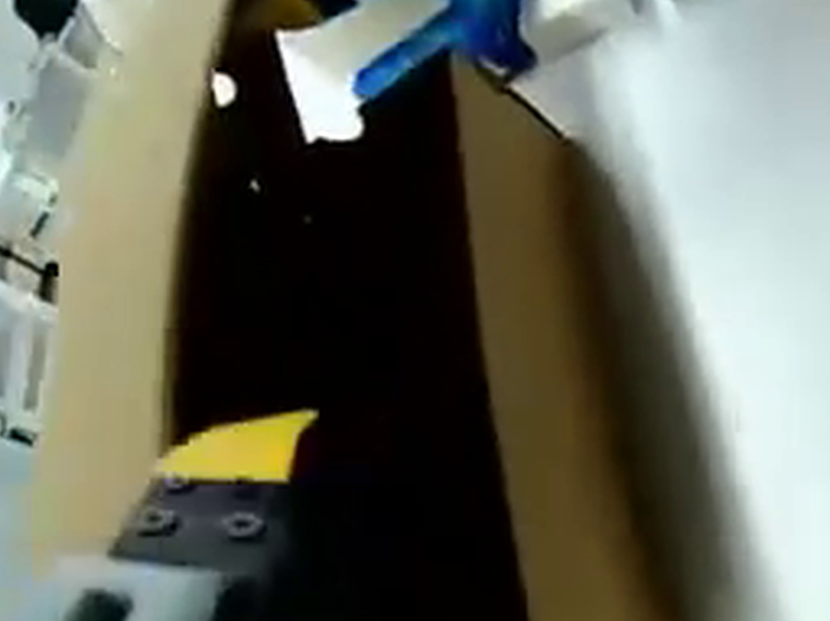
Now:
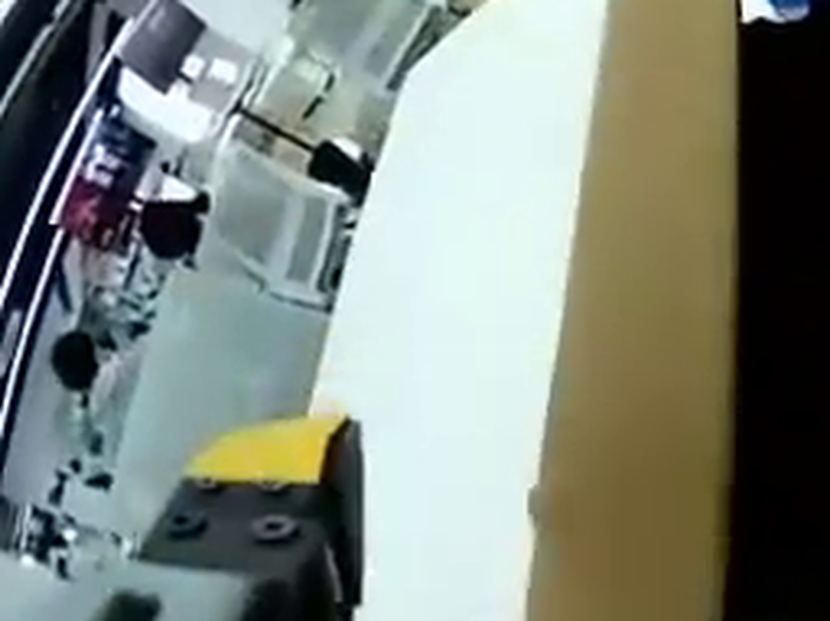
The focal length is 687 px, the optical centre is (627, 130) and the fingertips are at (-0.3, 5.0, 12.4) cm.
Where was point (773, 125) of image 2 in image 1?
[300, 243]
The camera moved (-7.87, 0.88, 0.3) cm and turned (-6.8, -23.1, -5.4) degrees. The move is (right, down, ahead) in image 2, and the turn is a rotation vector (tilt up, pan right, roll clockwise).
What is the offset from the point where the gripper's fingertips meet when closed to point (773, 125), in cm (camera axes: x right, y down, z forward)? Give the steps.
Same point in image 1: (300, 243)
Lens distortion: too large to triangulate
Depth ≈ 30.6 cm
Right of the camera = (x - centre x) · depth / focal length = (773 - 627) · 30.6 / 687 = 6.5 cm
Down from the camera = (y - centre y) · depth / focal length = (125 - 130) · 30.6 / 687 = -0.2 cm
Offset = (right, down, depth) - fingertips = (6.5, -0.2, 30.6) - (-0.3, 5.0, 12.4) = (6.8, -5.2, 18.2) cm
Between the fingers? no
